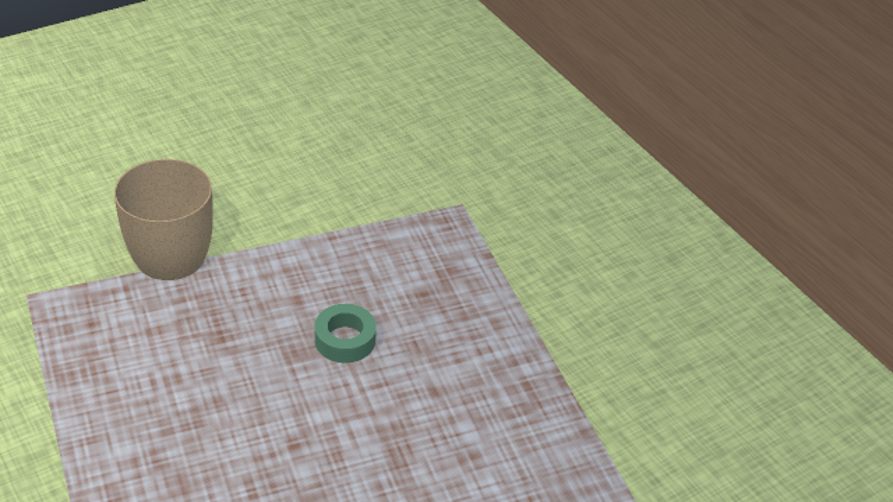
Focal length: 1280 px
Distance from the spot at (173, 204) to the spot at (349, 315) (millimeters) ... 214
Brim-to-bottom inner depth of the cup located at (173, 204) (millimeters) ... 79
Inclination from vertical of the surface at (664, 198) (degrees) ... 90
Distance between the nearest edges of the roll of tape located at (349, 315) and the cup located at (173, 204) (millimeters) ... 130
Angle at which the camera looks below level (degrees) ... 44
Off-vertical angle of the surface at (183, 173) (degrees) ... 1
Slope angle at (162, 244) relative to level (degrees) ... 87
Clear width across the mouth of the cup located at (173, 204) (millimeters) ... 84
